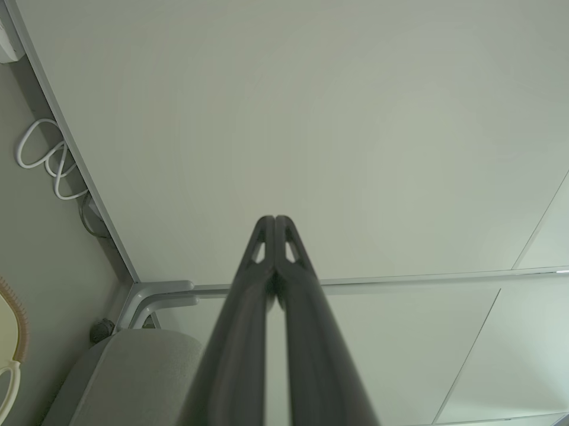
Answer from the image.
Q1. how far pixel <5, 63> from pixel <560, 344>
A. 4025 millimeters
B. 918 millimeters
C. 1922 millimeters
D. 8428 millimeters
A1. C

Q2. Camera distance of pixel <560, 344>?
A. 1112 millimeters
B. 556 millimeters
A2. A

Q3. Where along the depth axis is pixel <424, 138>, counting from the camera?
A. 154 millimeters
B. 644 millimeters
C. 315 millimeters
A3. B

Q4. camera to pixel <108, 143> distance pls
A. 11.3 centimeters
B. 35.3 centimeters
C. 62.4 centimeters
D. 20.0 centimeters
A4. C

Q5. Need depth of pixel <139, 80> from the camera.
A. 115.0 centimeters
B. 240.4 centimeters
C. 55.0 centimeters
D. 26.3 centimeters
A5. C

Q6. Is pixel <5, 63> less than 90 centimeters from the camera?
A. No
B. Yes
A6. B

